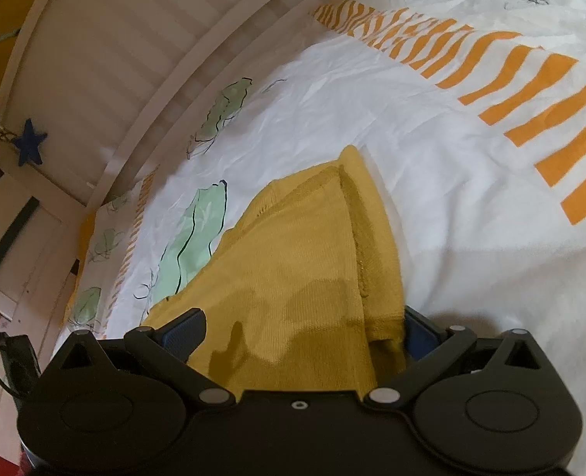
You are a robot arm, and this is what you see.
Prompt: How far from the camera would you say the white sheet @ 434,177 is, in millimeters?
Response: 141mm

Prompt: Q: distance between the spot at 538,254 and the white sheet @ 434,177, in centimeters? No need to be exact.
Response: 7cm

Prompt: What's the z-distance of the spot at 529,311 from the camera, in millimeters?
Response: 76mm

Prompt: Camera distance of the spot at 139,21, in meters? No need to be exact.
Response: 0.67m

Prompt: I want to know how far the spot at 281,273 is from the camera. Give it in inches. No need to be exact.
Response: 7in

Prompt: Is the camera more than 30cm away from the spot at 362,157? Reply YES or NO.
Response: NO

